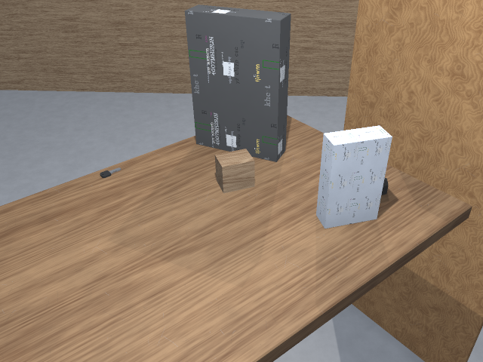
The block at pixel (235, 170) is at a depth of 827 mm.
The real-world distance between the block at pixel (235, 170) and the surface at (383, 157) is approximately 267 mm.
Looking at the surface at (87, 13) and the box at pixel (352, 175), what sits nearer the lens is the box at pixel (352, 175).
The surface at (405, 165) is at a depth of 1274 mm.
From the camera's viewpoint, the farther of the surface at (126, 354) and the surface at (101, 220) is the surface at (101, 220).
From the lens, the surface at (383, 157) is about 701 mm away.
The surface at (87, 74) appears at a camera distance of 3429 mm.
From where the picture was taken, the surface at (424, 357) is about 1498 mm away.
